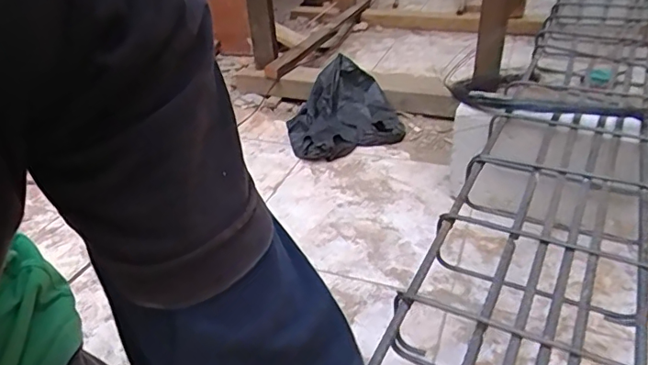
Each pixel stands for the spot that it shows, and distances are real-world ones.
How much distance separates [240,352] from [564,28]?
157.5cm

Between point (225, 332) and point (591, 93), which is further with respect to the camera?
point (591, 93)

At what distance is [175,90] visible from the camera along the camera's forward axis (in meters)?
0.20

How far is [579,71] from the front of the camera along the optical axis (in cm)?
131.5

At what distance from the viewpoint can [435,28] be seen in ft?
6.76

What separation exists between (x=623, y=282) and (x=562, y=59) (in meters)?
0.68

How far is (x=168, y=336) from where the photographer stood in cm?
20.2

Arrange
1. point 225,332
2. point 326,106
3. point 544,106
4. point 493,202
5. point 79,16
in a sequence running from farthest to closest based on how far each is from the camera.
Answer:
point 326,106
point 493,202
point 544,106
point 225,332
point 79,16

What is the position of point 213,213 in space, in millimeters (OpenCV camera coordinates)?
(-43, 12, 204)

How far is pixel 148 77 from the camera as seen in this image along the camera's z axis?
18.8cm

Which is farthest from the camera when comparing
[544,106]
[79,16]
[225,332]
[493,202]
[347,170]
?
[347,170]

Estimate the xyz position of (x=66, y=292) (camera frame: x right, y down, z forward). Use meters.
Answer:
(-0.228, 0.097, 0.460)

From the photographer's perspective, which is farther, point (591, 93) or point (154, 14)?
point (591, 93)

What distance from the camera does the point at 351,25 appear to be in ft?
6.95

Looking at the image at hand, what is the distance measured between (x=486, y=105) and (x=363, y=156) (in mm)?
376

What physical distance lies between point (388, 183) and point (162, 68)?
959mm

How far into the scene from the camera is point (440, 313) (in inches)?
31.11

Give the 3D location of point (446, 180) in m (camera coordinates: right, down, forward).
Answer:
(0.255, -0.005, 1.100)

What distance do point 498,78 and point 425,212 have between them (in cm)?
41.3

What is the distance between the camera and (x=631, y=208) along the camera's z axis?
85.2 centimetres

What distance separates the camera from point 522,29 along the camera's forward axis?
6.319 feet

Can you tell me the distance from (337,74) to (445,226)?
775mm

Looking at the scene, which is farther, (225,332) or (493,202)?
(493,202)
